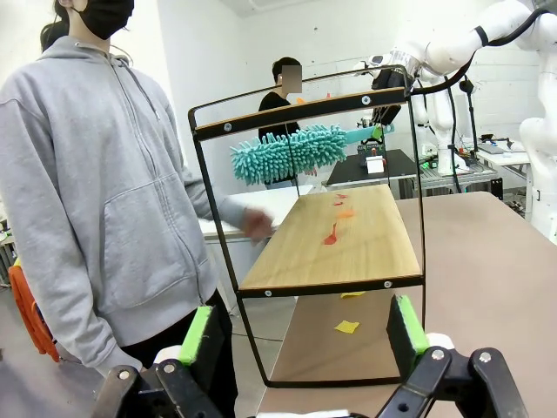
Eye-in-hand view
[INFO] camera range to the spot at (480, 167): 182 cm
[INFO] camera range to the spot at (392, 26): 286 cm
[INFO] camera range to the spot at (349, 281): 31 cm
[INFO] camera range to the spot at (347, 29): 298 cm
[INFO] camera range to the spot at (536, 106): 274 cm
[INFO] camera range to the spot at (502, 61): 268 cm
